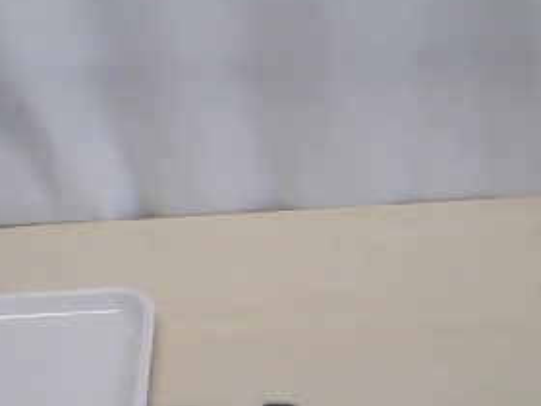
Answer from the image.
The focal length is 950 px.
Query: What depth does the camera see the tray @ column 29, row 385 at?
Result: about 52.8 centimetres
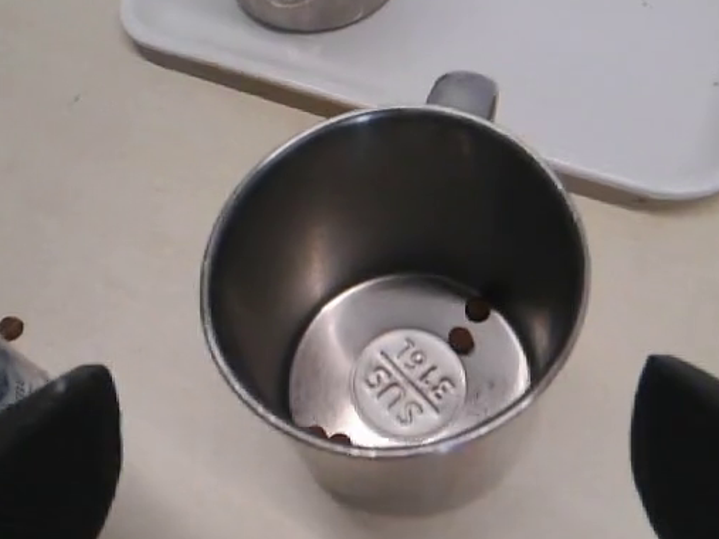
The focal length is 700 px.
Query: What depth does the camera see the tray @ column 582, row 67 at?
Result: about 28.9 centimetres
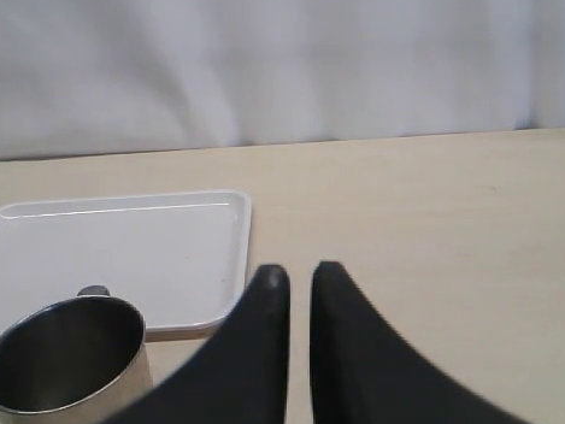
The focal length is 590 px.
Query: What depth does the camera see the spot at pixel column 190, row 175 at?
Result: about 67.8 centimetres
